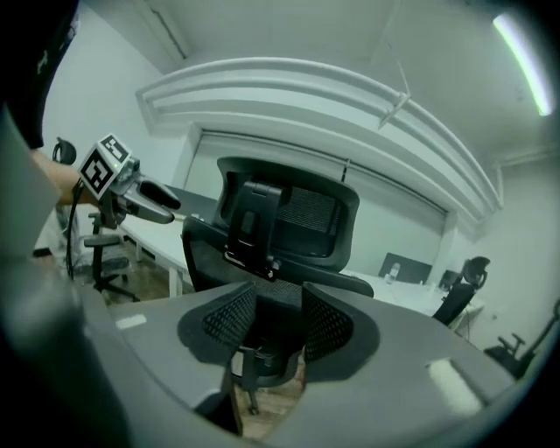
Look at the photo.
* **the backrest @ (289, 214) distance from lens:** 24 centimetres
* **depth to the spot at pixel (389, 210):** 119 centimetres
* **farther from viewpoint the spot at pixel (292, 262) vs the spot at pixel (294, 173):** the spot at pixel (292, 262)
